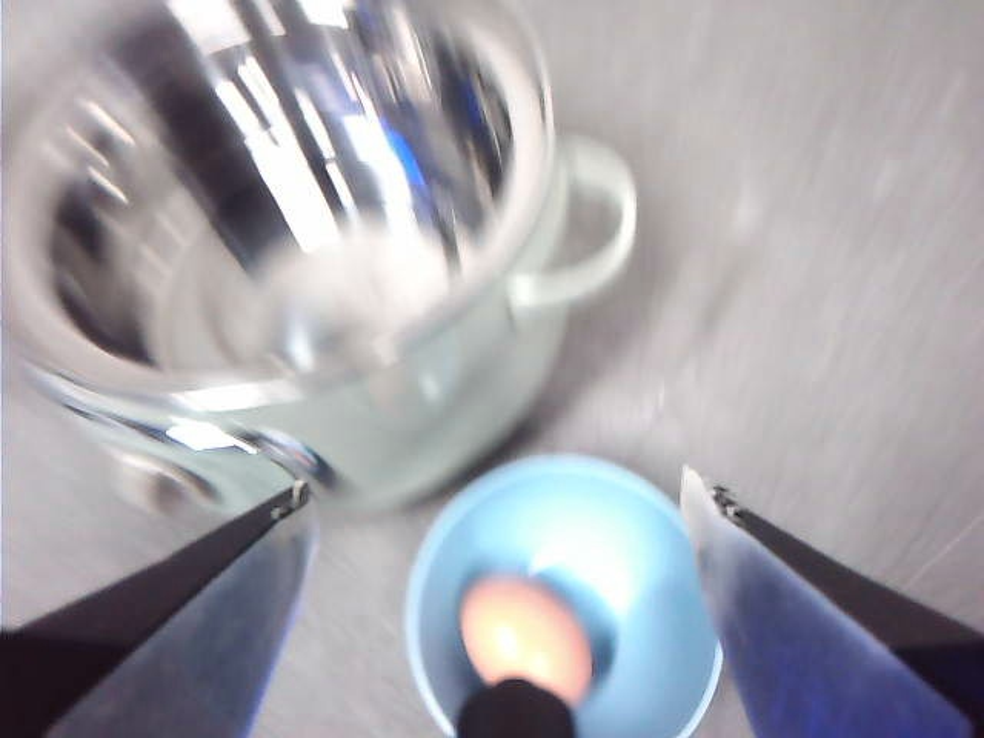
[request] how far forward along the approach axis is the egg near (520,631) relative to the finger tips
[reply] About 10.9 cm.
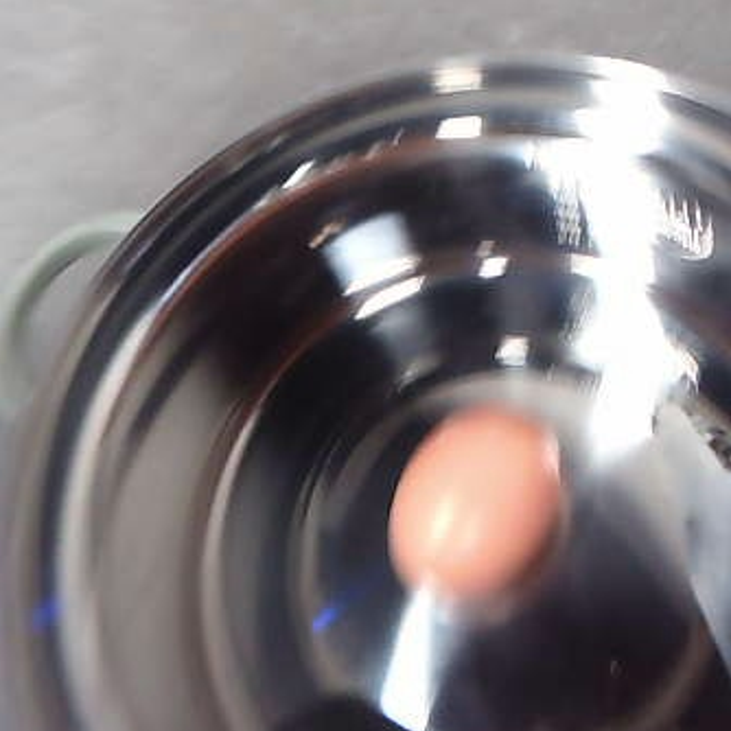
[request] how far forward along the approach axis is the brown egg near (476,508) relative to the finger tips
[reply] About 11.2 cm.
